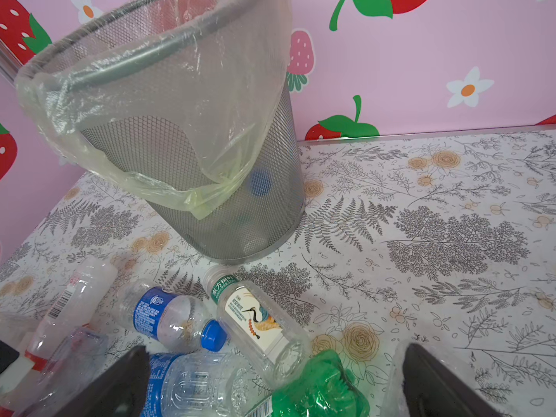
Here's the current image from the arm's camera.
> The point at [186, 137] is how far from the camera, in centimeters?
20.6 cm
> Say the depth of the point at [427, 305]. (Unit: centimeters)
29.7 cm
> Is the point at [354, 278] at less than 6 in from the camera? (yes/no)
no
